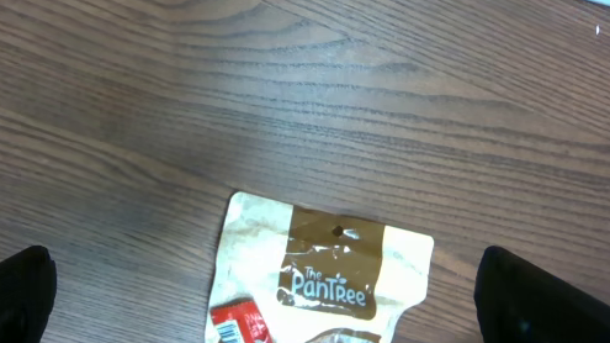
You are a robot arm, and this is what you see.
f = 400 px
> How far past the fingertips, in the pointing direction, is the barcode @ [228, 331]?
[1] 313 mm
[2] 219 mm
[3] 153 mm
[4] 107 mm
[4] 107 mm
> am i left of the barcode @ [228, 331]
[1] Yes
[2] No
[2] No
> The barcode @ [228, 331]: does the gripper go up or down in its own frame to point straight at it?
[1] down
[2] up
[1] down
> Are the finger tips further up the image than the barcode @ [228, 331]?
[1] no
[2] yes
[2] yes
